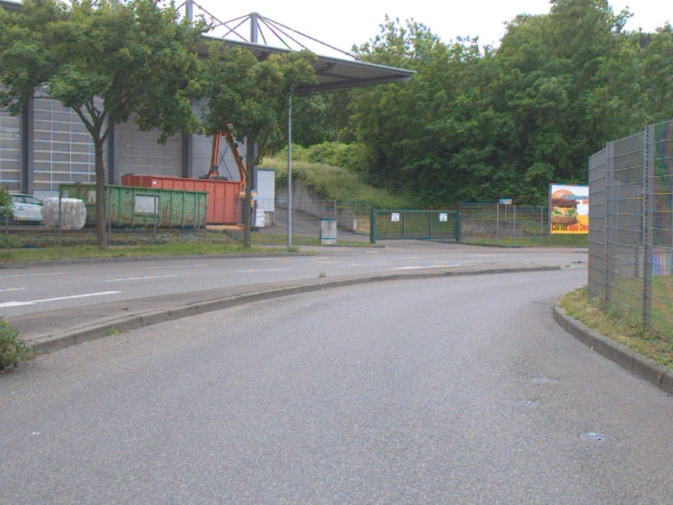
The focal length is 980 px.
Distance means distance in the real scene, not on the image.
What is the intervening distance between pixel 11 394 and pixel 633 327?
7723 mm

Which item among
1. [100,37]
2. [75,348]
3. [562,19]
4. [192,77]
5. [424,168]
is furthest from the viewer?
[424,168]

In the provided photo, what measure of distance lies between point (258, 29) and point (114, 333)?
1982 inches

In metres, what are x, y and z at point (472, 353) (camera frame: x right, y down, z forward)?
(1.62, 1.14, 11.57)

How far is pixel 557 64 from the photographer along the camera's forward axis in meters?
61.5

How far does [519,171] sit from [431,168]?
6458mm

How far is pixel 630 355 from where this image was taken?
1075 cm

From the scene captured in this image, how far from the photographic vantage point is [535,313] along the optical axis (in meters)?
17.2

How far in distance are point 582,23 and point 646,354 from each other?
54.9 m

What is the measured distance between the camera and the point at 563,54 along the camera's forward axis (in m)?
64.1

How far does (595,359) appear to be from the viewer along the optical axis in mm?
11234

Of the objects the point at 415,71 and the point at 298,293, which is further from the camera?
the point at 415,71

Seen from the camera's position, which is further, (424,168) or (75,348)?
(424,168)

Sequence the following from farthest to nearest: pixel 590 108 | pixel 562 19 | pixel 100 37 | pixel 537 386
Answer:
pixel 562 19, pixel 590 108, pixel 100 37, pixel 537 386

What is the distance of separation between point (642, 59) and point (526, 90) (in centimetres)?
754

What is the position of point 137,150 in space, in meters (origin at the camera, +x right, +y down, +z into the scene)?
(-11.11, -5.43, 55.11)

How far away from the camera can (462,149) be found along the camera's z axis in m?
66.9

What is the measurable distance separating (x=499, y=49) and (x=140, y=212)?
34.9 m

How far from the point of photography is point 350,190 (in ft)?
226

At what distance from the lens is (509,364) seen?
10861 millimetres

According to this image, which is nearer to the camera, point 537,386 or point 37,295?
point 537,386

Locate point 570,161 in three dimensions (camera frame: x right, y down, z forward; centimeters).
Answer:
(1509, -559, 6222)

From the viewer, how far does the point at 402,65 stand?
68.9 meters
